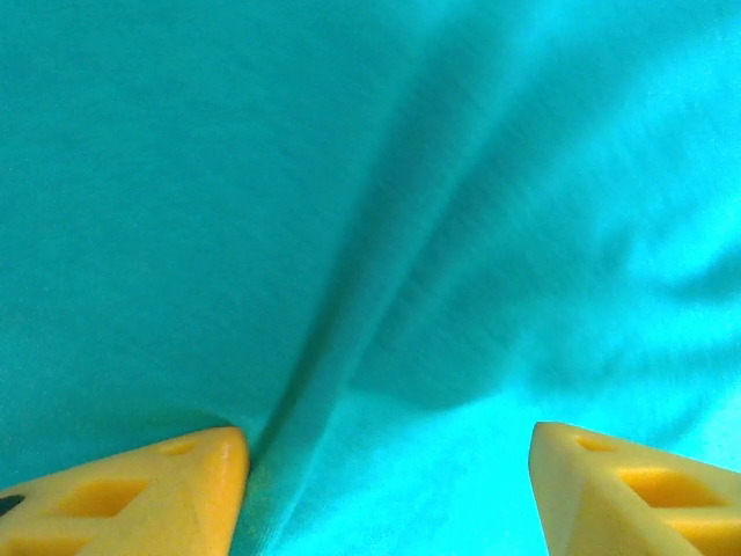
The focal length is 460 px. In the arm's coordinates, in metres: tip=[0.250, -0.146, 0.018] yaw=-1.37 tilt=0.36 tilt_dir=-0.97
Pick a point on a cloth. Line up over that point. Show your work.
Cloth: at (347, 174)
Going straight down, the gripper lands at: (374, 434)
Gap right in the picture ≈ -0.004 m
Gap up in the picture ≈ 0.055 m
Picture right, in the arm's axes = (cos(yaw), sin(yaw)) = (cos(-1.37), sin(-1.37)) = (0.199, -0.980)
Picture up, in the arm's axes = (-sin(yaw), cos(yaw)) = (0.980, 0.199)
Move = gap right × picture right + gap up × picture up = -0.004 × (0.199, -0.980) + 0.055 × (0.980, 0.199) = (0.053, 0.015) m
Target = tip + move = (0.250, -0.146) + (0.053, 0.015) = (0.303, -0.131) m
Length of the move = √(0.053² + 0.015²) = 0.055 m
Already lined up (within 0.02 m)? 0.055 ≥ 0.02, so no
